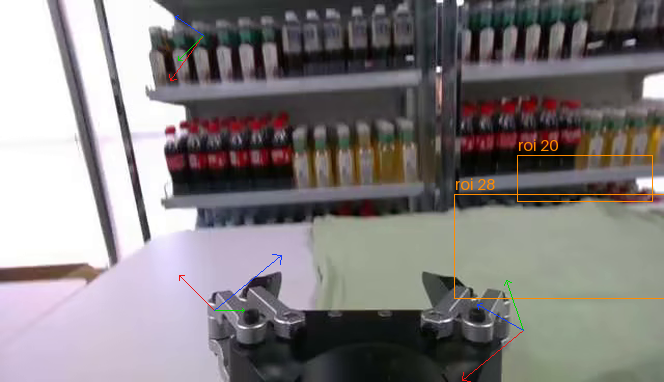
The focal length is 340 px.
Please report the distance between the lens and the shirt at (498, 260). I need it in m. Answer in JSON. {"result_m": 0.459}
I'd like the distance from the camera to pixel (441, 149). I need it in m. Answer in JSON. {"result_m": 1.043}
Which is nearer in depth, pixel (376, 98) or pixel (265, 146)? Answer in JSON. {"result": "pixel (265, 146)"}
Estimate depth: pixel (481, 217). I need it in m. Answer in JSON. {"result_m": 0.601}
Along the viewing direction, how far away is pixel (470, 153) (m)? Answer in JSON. {"result_m": 1.150}
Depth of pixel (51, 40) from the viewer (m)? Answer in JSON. {"result_m": 1.679}
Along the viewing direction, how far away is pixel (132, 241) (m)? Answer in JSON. {"result_m": 1.946}
